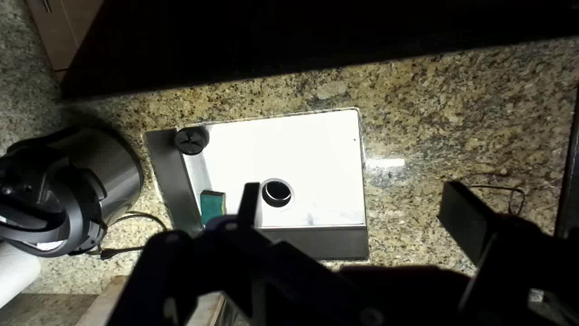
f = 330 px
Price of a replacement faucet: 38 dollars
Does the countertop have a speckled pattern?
Yes, the countertop is speckled.
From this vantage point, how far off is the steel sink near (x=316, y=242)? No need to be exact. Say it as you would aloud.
Nine hundred fifty-three millimetres
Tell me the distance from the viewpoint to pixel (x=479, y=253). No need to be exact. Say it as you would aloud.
One hundred thirty-one millimetres
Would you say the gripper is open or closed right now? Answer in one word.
Open
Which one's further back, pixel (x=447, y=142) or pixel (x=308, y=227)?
Pixel (x=308, y=227)
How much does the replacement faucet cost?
38 dollars
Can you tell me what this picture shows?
A dark gripper is held over a speckled granite countertop with a sink set into it and a black-and-silver appliance to the left.
